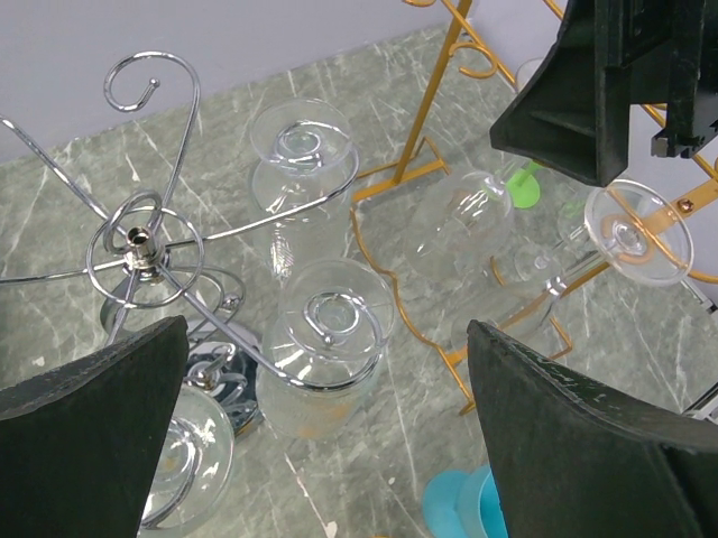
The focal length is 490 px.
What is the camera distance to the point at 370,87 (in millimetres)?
763

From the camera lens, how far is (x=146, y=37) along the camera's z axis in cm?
57.8

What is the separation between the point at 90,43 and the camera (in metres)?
0.545

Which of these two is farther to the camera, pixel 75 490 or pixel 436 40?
pixel 436 40

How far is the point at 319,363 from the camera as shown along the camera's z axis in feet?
0.719

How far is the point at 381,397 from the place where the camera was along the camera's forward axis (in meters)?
0.558

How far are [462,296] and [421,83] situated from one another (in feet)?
1.221

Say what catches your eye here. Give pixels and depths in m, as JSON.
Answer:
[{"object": "chrome rack", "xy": [135, 235], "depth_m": 0.229}]

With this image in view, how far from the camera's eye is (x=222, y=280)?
0.583m

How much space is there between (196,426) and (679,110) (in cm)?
23.3

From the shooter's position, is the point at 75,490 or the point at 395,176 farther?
the point at 395,176

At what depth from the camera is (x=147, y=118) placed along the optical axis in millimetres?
663

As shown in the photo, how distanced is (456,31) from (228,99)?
1.303 feet

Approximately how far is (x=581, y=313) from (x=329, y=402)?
511 millimetres

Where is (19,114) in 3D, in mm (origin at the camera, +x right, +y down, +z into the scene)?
(-406, -185, 563)

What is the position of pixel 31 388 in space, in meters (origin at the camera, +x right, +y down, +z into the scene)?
(-0.061, 0.022, 0.088)

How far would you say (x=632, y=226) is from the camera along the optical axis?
29.1 cm

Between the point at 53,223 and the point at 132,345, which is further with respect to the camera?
the point at 53,223
